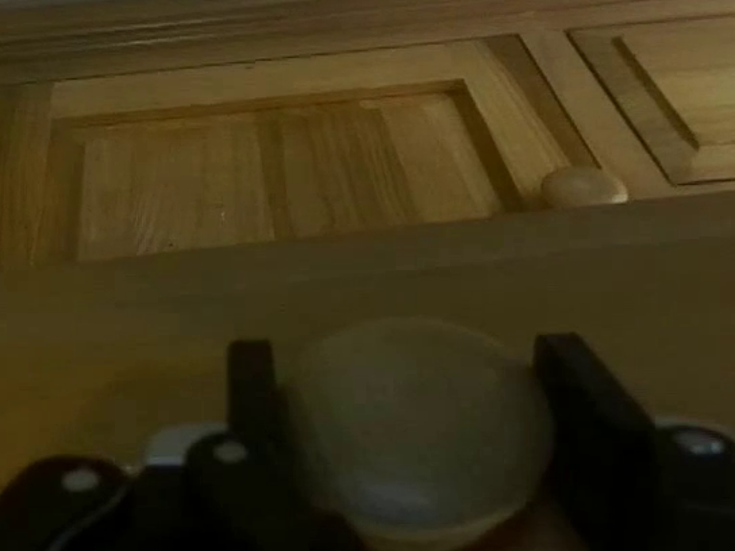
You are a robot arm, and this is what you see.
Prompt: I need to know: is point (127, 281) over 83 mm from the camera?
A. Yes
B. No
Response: A

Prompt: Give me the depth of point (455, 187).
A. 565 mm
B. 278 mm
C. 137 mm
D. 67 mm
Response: A

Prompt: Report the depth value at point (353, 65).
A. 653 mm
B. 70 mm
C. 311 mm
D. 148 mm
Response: A

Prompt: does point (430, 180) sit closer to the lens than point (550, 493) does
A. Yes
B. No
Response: B

